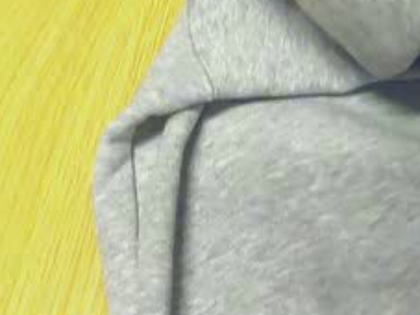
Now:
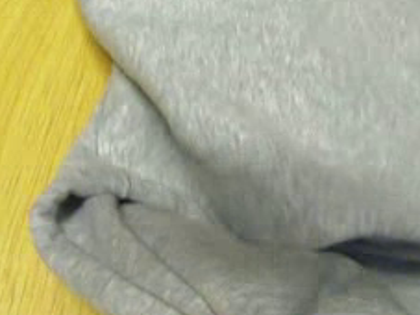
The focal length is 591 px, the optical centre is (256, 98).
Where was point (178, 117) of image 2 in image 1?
out of view
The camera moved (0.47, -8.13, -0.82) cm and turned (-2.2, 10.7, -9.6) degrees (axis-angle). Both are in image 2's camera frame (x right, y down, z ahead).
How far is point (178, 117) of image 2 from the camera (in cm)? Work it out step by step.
Same point in image 1: out of view, so can't triangulate
Estimated depth ≈ 23.4 cm
